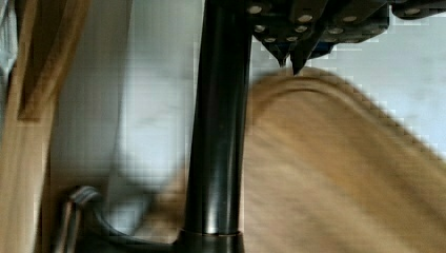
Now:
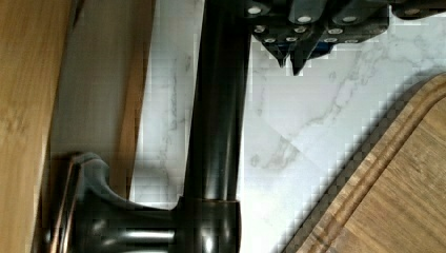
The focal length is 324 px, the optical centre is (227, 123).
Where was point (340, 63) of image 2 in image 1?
[176, 63]
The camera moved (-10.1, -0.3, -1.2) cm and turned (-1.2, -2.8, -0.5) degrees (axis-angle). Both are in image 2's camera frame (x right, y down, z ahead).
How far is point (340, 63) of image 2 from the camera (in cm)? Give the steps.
Match in image 1: (176, 63)
Lens distortion: small
Without the rotation = (176, 63) rotated by (1.2, 2.8, 0.5) degrees = (192, 56)
Parallax in x = 192 − 340 = -148 px
Pixels from centre = 192 − 227 = -35 px
Depth = (focal length × move right − pixels from centre × move ahead) / parallax = (324 × (-10.1) − (-35) × (-1.2)) / (-148) = (-3272.4 − 42) / (-148) = -3314.4 / (-148) = 22.4 cm
